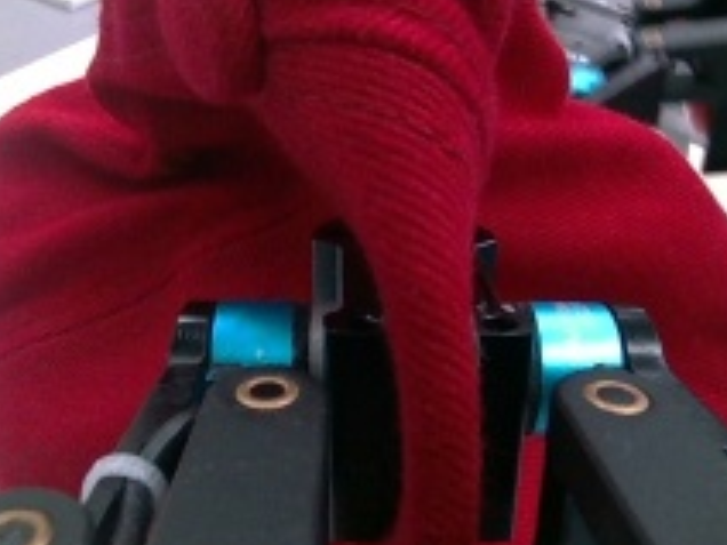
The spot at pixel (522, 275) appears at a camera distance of 12.5 cm.
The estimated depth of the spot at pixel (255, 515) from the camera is 5.7 cm.
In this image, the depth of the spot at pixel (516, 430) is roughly 8.7 cm.
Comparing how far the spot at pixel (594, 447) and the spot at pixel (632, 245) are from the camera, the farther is the spot at pixel (632, 245).
